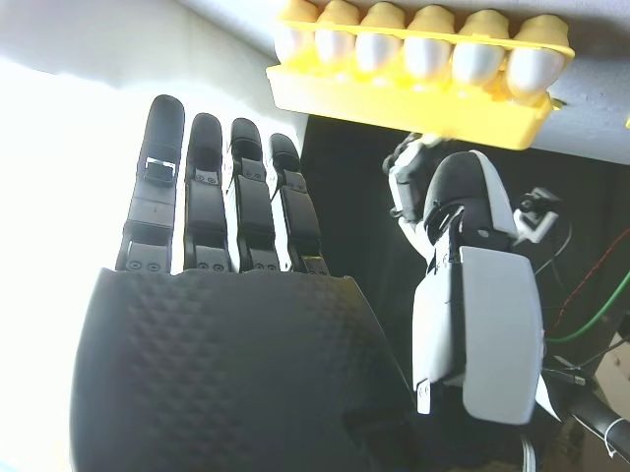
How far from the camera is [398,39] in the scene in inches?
10.57

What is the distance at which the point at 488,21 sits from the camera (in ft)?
0.775

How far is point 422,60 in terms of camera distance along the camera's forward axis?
0.888ft

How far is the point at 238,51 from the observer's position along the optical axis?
18.76 inches

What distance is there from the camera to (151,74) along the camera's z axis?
0.393 metres

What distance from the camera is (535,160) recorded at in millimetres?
589

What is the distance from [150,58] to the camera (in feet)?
1.272

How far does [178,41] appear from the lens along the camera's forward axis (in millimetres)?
408

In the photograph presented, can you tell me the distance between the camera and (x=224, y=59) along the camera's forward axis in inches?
18.24
